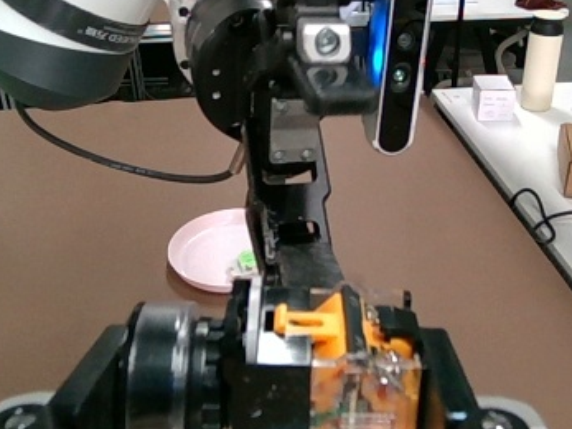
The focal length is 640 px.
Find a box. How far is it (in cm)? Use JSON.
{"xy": [493, 89], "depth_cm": 133.4}
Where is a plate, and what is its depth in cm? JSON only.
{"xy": [208, 246], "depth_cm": 91.6}
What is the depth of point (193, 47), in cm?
33.3
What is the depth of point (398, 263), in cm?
89.2
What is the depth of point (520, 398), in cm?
68.1
